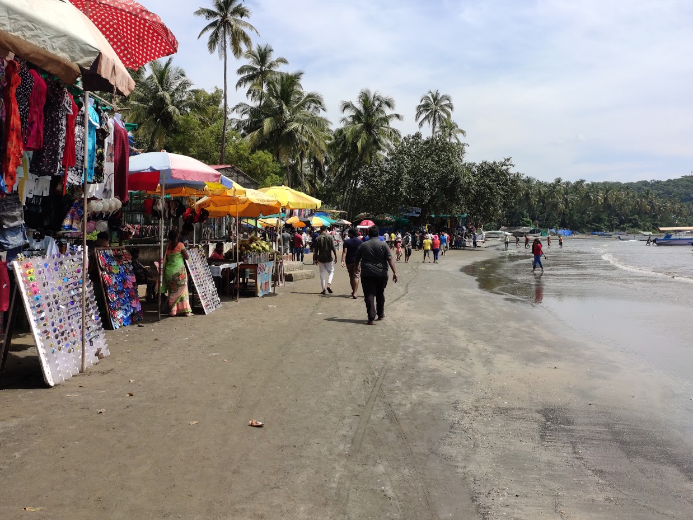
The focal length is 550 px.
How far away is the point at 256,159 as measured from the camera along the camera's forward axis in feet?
129

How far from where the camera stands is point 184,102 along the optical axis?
4229cm

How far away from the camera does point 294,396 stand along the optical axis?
5896 millimetres

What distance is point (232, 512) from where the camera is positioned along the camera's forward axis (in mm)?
3494

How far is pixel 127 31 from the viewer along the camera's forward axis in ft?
23.5

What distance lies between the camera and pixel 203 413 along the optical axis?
5243mm

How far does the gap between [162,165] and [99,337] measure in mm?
3438

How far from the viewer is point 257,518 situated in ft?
11.3

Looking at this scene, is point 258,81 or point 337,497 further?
point 258,81

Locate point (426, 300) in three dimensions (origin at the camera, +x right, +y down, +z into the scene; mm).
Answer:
(2173, 1077, 14901)

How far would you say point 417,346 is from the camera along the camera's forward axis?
29.0 feet

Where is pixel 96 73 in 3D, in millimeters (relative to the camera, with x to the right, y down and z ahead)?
(-2161, -1620, 4783)

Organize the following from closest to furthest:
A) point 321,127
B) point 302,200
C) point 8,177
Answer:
point 8,177, point 302,200, point 321,127

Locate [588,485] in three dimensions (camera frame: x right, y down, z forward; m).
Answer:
(1.80, 1.66, 4.09)

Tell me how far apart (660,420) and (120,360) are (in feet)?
20.3

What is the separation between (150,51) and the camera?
24.3 ft

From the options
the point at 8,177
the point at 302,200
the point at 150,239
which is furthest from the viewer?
the point at 150,239

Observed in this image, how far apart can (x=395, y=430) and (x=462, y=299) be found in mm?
10783

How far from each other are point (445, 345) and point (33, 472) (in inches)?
249

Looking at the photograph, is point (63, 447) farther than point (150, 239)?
No

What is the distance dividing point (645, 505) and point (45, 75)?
256 inches

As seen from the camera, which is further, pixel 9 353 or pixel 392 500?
pixel 9 353

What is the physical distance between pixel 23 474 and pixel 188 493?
1144 millimetres
